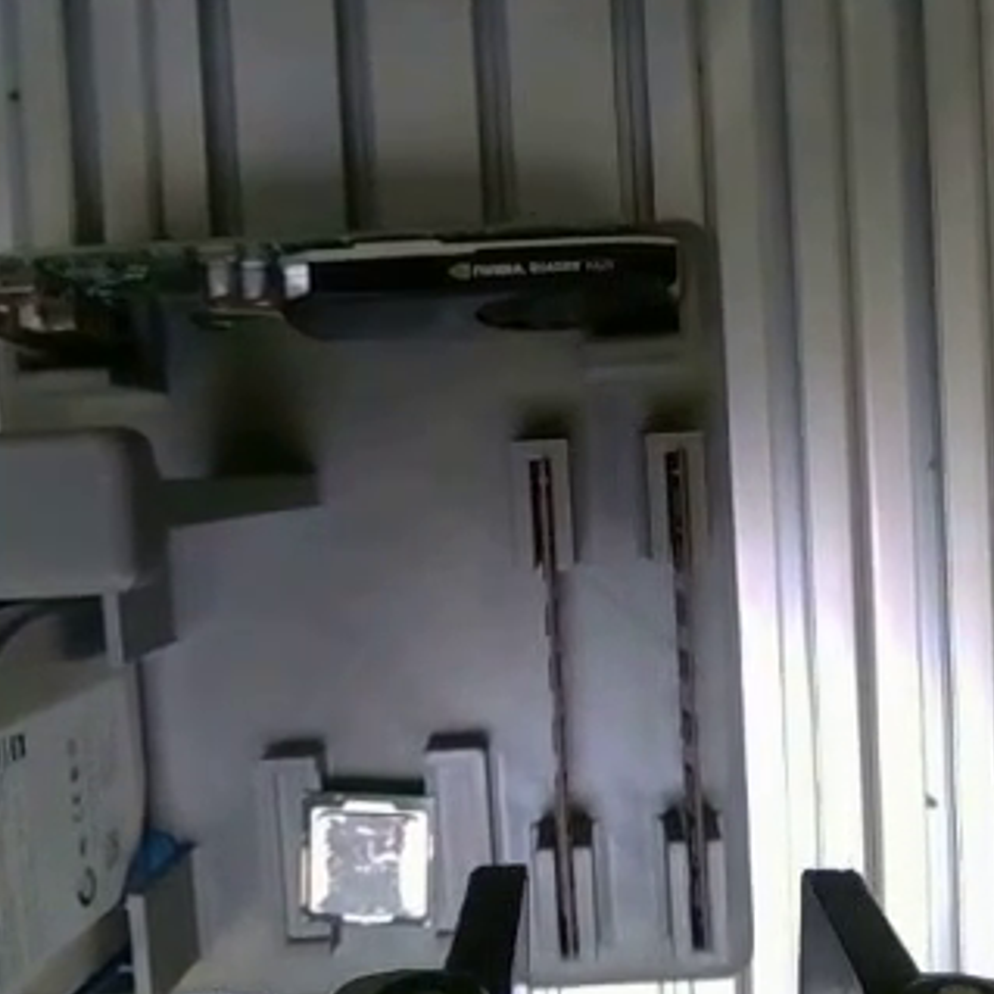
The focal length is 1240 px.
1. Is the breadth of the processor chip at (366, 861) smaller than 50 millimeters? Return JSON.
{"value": true}
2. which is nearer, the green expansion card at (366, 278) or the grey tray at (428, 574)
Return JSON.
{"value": "green expansion card"}
